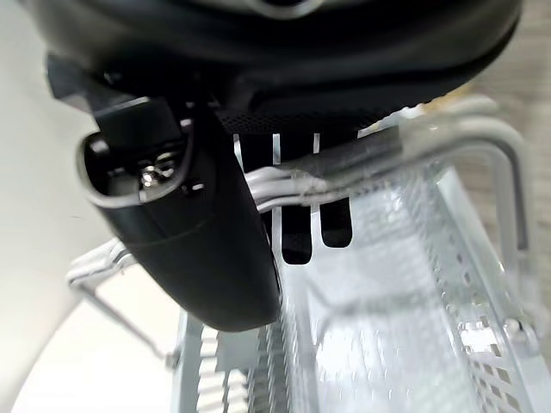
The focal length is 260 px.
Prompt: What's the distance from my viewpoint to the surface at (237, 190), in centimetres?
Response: Approx. 6.1 cm.

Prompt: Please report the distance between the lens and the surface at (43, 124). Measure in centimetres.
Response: Approx. 64.0 cm.

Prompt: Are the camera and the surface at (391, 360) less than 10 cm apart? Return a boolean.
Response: False

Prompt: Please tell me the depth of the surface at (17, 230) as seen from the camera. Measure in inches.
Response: Approx. 25.0 in.

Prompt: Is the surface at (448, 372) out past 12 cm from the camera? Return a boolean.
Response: True

